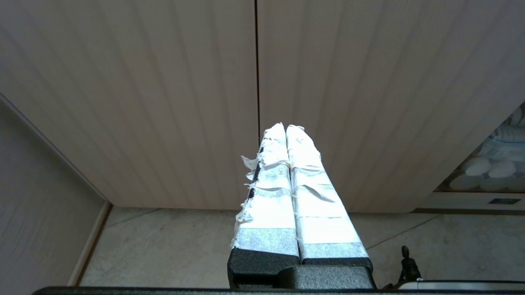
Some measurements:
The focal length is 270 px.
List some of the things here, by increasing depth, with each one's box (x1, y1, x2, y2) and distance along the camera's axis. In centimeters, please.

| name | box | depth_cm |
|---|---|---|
| wooden cabinet | [0, 0, 525, 212] | 42.6 |
| rolled white towel | [462, 157, 491, 176] | 65.2 |
| rolled white towel | [488, 161, 516, 178] | 66.1 |
| rolled white towel | [449, 174, 484, 191] | 71.0 |
| rolled white towel | [480, 176, 515, 192] | 71.2 |

